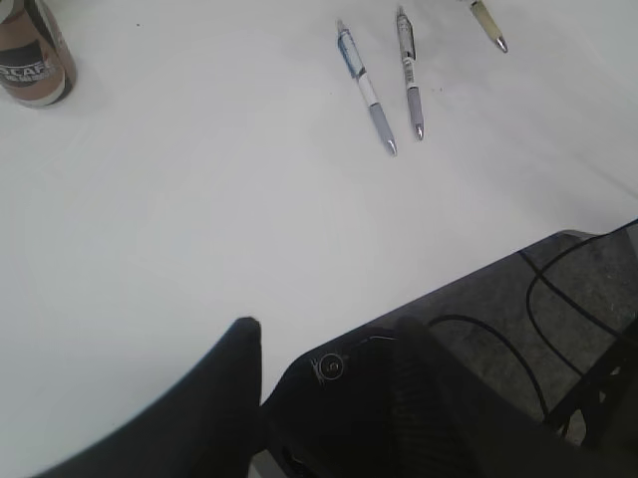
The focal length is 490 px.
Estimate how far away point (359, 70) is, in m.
0.48
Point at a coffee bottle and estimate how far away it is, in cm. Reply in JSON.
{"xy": [38, 74], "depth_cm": 36.2}
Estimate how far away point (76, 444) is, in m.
0.36
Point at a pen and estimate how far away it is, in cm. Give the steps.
Pixel: (344, 42)
Opposite edges: (337, 23), (393, 154)
Apparent size = sqrt((393 - 337)^2 + (154 - 23)^2) = 142 px
Actual size: about 14.7 cm
Depth = focal length * actual size / apparent size = 490 * 14.7 / 142 = 50.7 cm
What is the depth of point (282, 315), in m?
0.41
